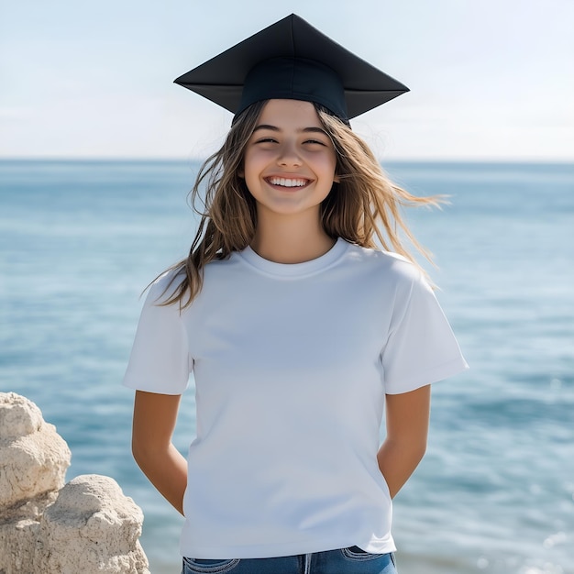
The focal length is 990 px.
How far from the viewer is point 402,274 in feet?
8.04

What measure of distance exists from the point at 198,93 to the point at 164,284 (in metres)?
0.62

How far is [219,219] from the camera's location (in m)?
2.63

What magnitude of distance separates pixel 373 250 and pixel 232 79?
0.62m

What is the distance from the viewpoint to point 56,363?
13219 millimetres

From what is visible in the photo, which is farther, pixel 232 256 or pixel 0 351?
pixel 0 351

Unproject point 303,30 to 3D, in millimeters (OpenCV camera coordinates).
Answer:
(41, -651, 2512)

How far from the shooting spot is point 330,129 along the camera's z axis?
2.54 m

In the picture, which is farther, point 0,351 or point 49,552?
point 0,351

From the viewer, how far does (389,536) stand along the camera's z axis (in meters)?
2.34

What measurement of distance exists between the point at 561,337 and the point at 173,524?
351 inches

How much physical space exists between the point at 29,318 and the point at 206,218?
13.9 meters

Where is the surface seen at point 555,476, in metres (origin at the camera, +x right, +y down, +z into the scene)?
(2.53, 1.78, 9.31)

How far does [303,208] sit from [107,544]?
1.00 meters

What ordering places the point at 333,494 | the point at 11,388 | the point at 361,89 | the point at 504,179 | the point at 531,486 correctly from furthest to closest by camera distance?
the point at 504,179, the point at 11,388, the point at 531,486, the point at 361,89, the point at 333,494

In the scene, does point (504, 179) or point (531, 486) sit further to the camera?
point (504, 179)

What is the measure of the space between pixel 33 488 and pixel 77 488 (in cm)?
20

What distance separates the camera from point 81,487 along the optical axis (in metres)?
2.62

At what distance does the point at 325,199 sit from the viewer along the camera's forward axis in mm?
2730

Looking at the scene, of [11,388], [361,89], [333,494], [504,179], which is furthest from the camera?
[504,179]

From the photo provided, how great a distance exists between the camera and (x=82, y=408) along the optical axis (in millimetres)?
11203

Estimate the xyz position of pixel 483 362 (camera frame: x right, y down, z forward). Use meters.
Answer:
(2.69, 1.03, 13.52)

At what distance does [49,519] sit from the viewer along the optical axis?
2.58 m
